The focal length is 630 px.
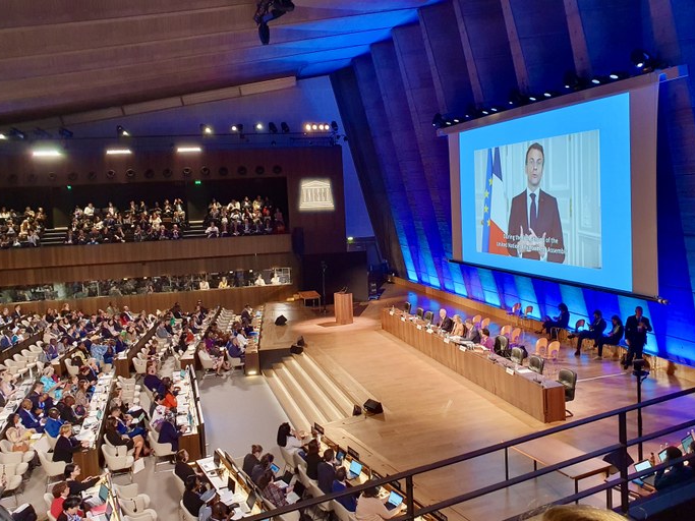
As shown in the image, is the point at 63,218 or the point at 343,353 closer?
the point at 343,353

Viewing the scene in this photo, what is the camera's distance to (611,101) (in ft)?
32.9

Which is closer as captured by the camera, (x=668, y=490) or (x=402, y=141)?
(x=668, y=490)

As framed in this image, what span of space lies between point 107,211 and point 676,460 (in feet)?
77.4

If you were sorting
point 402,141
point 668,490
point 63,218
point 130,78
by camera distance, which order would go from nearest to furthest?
point 668,490, point 130,78, point 402,141, point 63,218

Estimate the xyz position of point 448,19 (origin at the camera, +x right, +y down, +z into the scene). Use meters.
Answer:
(2.38, -5.68, 14.88)

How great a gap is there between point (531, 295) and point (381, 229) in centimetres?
1083

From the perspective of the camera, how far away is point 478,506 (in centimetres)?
647

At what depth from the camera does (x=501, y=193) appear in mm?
13729

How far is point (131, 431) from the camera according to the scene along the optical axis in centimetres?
1026

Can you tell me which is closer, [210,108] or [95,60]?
[95,60]

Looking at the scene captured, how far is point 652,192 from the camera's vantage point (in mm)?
9279

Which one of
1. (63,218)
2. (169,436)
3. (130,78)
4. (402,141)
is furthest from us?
(63,218)

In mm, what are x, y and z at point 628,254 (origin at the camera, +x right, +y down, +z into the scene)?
(4487, -89, 10052)

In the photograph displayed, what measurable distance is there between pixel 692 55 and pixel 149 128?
68.1 ft

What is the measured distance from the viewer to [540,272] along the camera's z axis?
12.6 m

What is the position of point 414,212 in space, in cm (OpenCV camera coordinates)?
(212, -152, 1987)

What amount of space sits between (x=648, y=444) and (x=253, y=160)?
59.8 feet

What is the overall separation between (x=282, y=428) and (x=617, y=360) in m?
6.33

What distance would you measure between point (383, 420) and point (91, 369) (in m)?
6.63

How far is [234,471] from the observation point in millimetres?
7967

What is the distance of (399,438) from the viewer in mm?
8755

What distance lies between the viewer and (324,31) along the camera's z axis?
14909 mm
